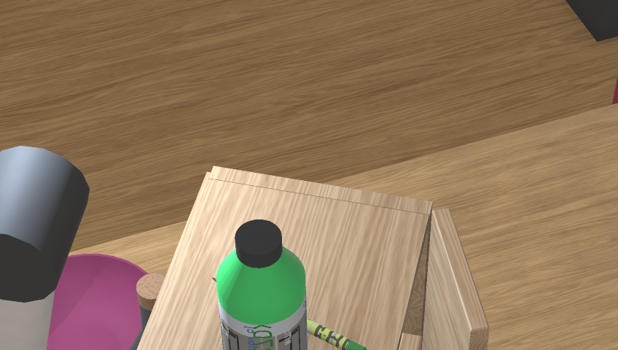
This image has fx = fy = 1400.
Input: Hey, which is nearer the camera, the spot at (87, 305) or the bottle at (261, 292)?
Output: The bottle at (261, 292).
Input: The spot at (43, 222) is how far from the camera?
Output: Roughly 102.3 cm.
Input: What distance is the spot at (131, 112) from the camera at?
Output: Roughly 294.1 cm.
Input: Depth comparison between the spot at (90, 238) and the spot at (240, 222): which is farther?
Output: The spot at (90, 238).
Input: Estimate how far from the lens the spot at (12, 326) is.
Output: Roughly 111.0 cm.
Input: Give me the range from the camera to the spot at (218, 257).
Output: Roughly 105.0 cm.
